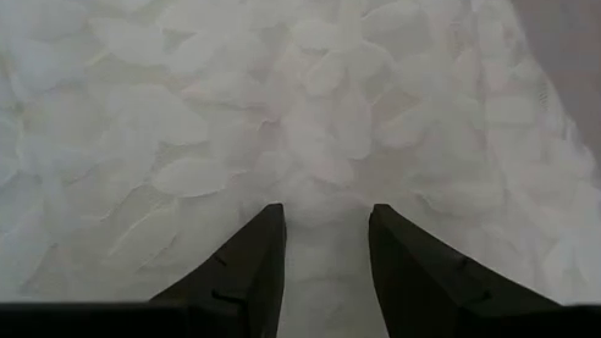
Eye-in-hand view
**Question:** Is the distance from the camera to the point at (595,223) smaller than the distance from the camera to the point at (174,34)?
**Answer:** Nope.

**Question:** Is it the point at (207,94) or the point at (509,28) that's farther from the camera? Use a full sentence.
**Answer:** Between the point at (509,28) and the point at (207,94), the one that lies farther from the camera is the point at (509,28).

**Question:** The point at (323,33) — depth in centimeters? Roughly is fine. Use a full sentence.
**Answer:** The z-distance from the camera to the point at (323,33) is 12cm.

